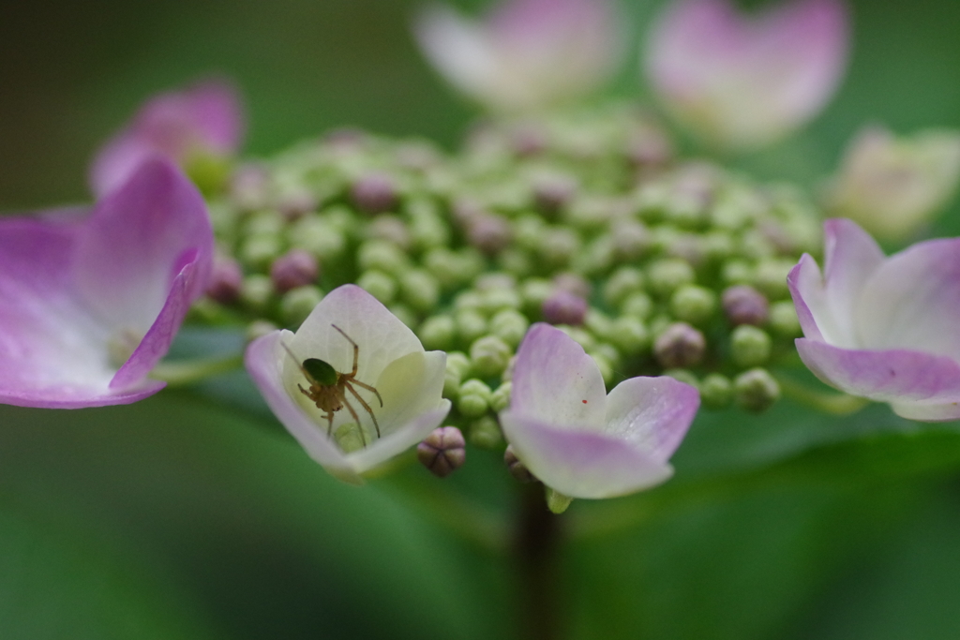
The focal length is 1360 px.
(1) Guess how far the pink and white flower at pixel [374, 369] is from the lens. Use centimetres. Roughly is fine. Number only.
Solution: 12
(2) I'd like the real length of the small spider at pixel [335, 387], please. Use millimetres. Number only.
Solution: 11
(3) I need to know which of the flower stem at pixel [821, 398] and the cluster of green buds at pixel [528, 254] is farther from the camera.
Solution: cluster of green buds
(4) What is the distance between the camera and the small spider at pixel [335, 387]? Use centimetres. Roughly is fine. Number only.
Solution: 12
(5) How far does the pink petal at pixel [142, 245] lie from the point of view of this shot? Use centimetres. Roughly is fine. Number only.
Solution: 13
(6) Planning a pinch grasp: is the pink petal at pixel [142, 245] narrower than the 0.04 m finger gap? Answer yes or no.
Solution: Yes.
